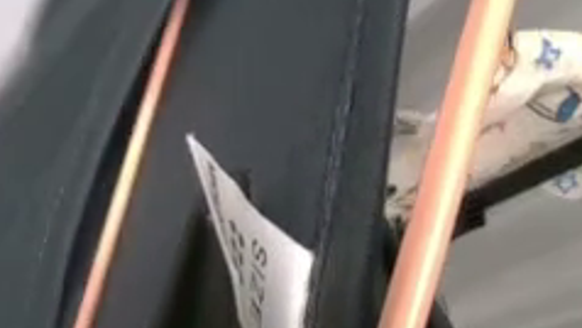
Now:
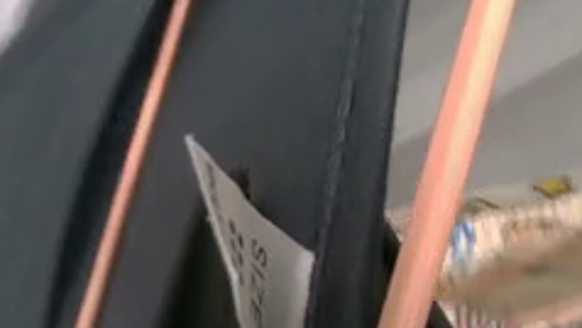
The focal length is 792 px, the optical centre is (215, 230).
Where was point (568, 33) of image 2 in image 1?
out of view
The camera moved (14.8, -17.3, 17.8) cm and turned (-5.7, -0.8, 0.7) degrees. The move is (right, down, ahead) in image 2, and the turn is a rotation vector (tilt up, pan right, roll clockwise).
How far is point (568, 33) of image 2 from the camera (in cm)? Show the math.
Same point in image 1: out of view, so can't triangulate
Depth ≈ 83.3 cm
